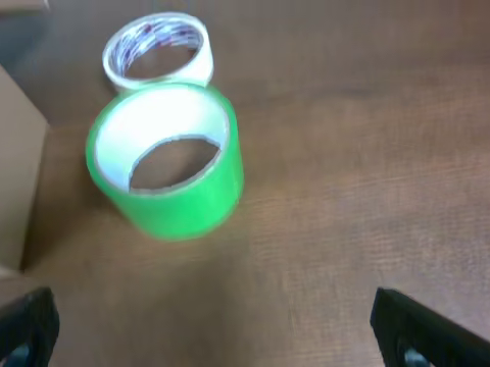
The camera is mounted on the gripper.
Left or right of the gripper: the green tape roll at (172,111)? Left, as far as I can tell.
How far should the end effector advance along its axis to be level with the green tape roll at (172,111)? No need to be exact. Roughly 0.16m ahead of the tips.
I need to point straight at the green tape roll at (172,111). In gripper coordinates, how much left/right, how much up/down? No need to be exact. It's 0.03m left and 0.02m up in the gripper's frame.
